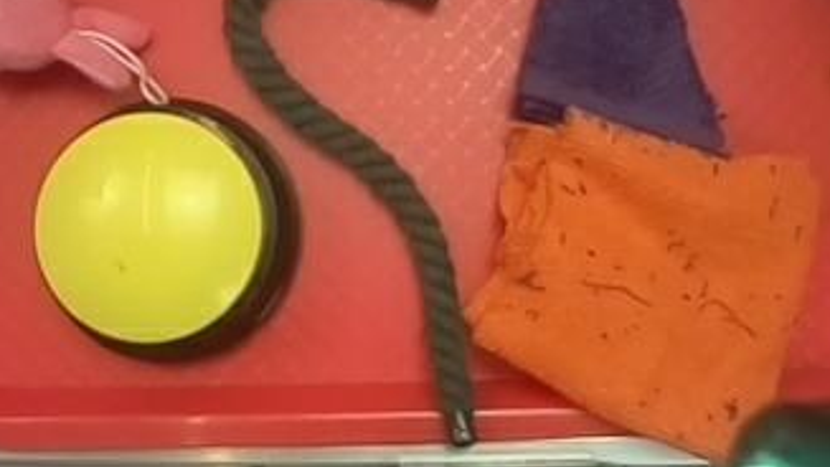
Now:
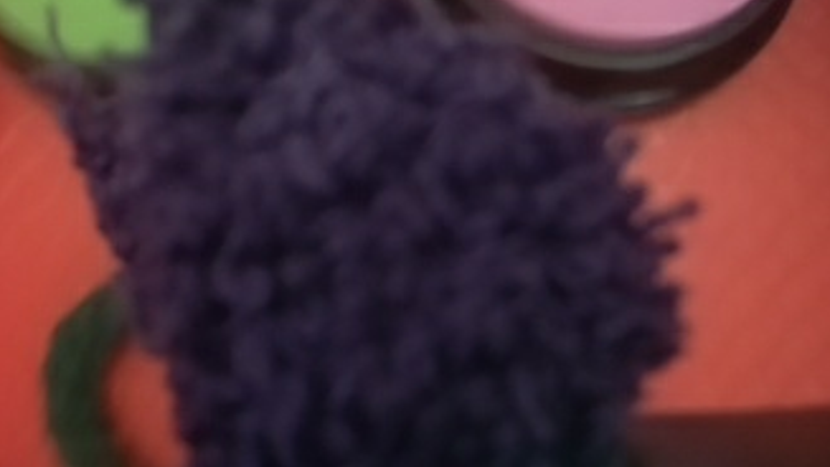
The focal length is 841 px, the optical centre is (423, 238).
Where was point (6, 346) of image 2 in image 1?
[195, 0]
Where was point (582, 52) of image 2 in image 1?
out of view
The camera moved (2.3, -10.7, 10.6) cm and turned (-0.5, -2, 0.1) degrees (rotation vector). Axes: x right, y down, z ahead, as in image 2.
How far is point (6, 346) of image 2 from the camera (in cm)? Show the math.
Match in image 1: (195, 0)
Lens distortion: too large to triangulate
Depth by eye ≈ 18.1 cm
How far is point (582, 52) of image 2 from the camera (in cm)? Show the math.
Match in image 1: out of view, so can't triangulate
Depth by eye ≈ 15.6 cm
